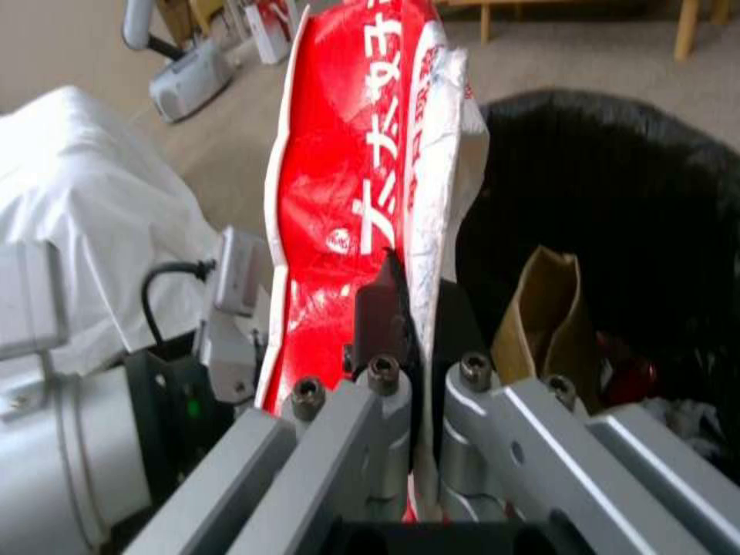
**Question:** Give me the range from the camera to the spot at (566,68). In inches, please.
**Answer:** 47.8 in

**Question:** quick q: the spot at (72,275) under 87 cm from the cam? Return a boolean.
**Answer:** true

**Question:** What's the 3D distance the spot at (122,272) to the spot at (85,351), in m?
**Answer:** 0.091 m

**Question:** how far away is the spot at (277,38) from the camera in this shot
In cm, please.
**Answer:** 230.8 cm

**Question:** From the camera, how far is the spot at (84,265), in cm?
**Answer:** 49.5 cm

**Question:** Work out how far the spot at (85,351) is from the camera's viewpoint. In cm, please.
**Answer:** 50.2 cm

